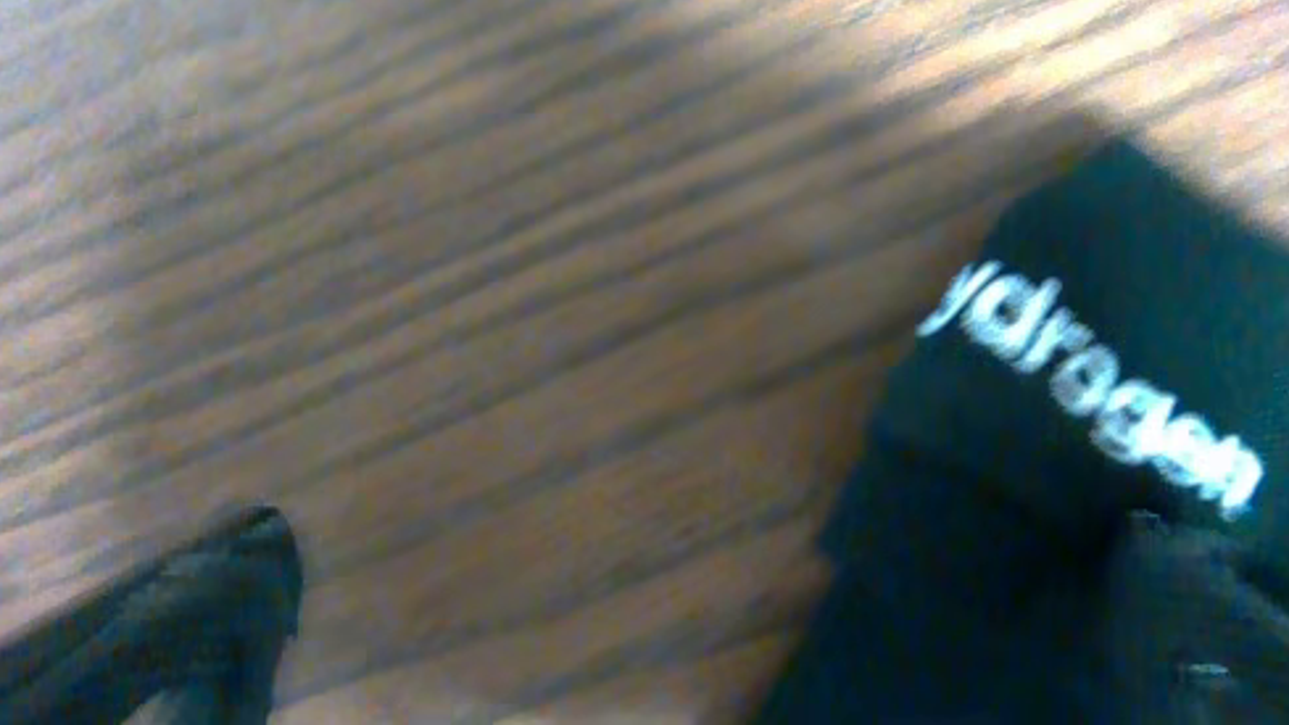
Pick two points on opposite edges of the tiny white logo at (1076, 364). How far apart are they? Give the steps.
Real size ≈ 4.2 cm
Edges: (952, 284), (1258, 481)
Apparent size = √((1258 - 952)² + (481 - 284)²) = 364 px
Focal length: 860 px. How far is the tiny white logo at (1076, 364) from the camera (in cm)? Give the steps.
Depth = focal length × real size / apparent size = 860 × 4.2 / 364 = 9.9 cm
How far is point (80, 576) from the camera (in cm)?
10.8
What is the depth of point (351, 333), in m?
0.111
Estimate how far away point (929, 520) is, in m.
0.103
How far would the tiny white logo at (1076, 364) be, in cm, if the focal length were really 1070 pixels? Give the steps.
Depth = focal length × real size / apparent size = 1070 × 4.2 / 364 = 12.3 cm
